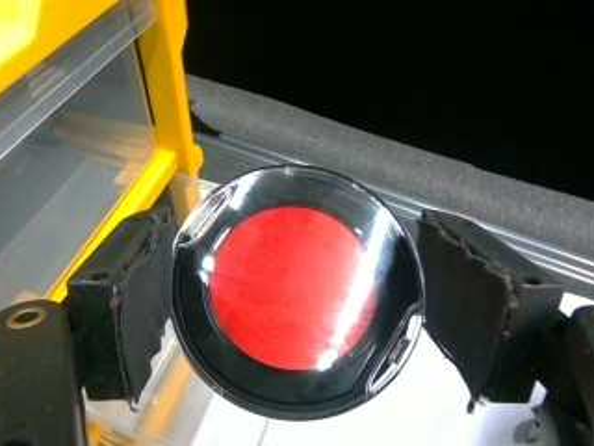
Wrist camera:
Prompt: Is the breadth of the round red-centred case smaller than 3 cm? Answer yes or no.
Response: No.

